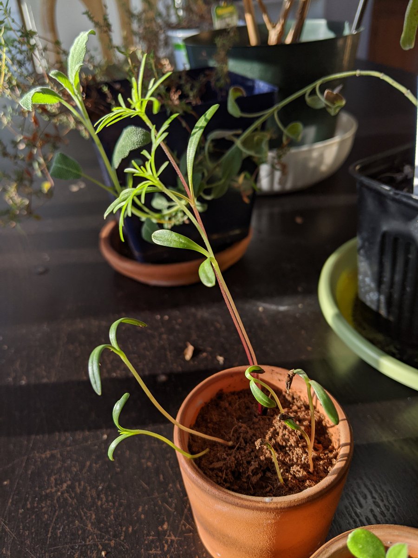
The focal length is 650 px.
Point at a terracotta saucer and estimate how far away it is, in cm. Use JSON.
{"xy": [163, 269], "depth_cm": 44.5}
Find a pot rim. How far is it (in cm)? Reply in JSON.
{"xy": [262, 500], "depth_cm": 26.3}
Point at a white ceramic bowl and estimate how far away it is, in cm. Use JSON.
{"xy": [309, 160], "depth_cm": 53.4}
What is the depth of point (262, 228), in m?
0.528
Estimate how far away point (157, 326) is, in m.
0.424
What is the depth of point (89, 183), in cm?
64.2
